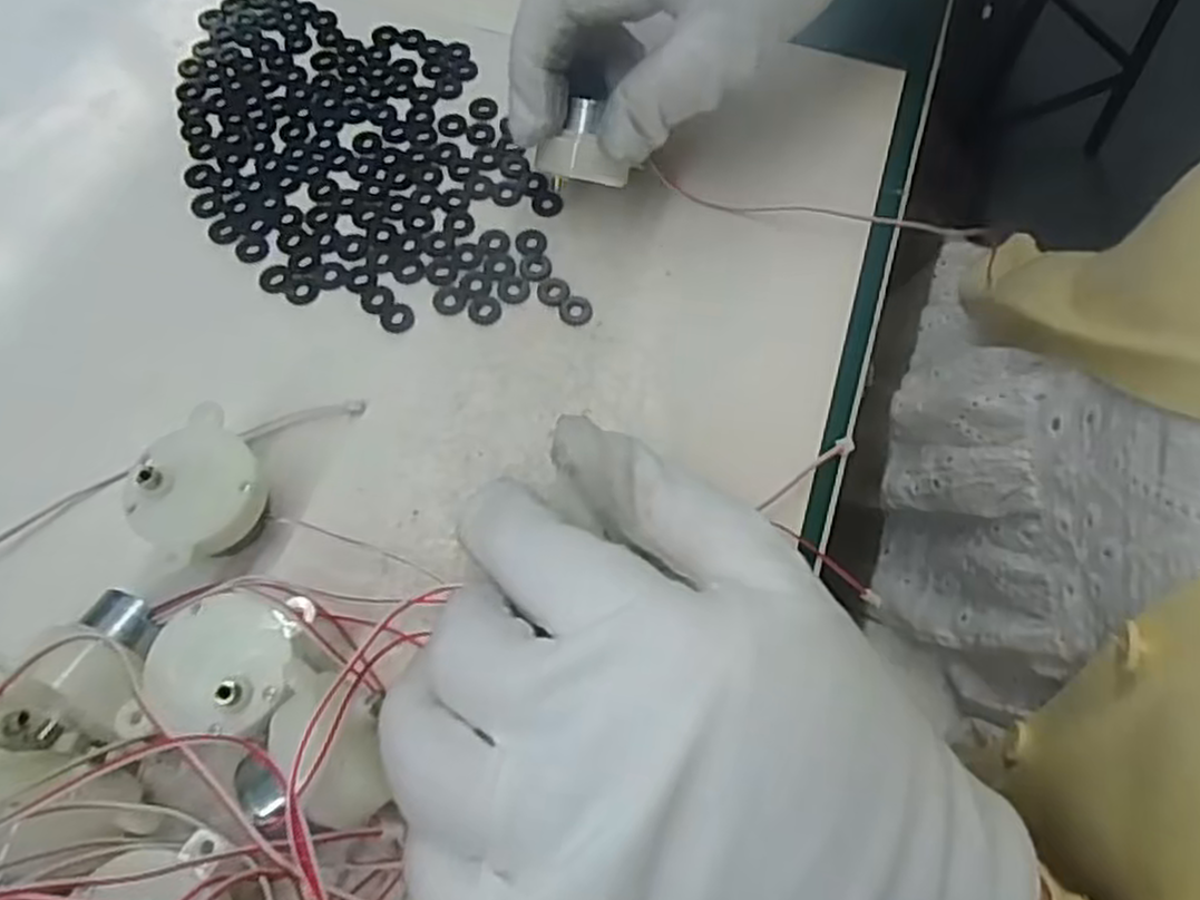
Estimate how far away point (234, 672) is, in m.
0.19
